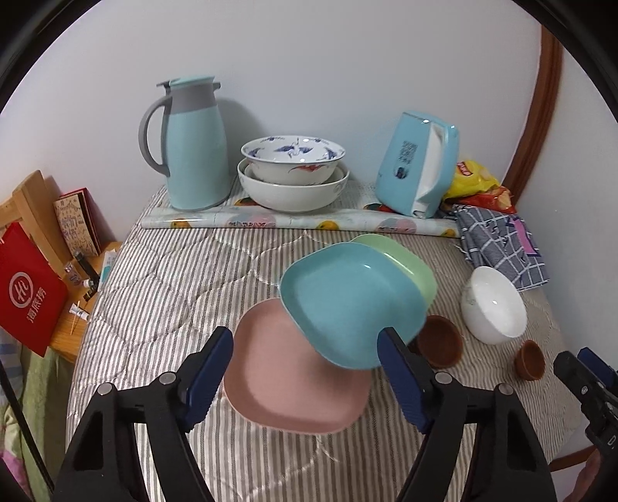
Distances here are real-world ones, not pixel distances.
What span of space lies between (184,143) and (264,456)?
0.43 meters

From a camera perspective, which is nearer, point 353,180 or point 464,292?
point 464,292

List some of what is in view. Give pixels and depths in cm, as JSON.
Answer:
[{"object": "blue square plate", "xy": [343, 297], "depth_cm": 26.5}, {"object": "blue kettle", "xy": [417, 165], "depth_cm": 36.0}, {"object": "green plate", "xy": [401, 258], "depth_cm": 33.6}, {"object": "pink plate", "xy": [286, 382], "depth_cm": 22.6}, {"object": "blue thermos jug", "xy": [192, 142], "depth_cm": 31.0}]

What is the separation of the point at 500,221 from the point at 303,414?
0.51 m

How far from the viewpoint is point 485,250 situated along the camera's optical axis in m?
0.33

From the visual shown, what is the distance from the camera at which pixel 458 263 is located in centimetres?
37.1

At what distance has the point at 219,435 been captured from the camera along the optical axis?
0.594 ft

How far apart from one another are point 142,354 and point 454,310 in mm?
430

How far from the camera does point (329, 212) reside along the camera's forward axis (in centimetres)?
40.1

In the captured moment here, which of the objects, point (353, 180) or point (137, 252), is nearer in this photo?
point (137, 252)

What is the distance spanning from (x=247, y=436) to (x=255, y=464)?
31 mm

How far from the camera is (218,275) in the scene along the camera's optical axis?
31.2 cm

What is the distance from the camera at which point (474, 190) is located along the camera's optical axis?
426 mm

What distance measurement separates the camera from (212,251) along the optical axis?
339 mm

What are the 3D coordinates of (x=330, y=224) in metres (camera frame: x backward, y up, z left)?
(-0.376, 0.071, -0.041)

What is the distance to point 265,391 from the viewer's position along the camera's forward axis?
0.713 feet

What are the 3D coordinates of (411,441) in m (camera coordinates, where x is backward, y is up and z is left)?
(-0.185, -0.186, -0.114)
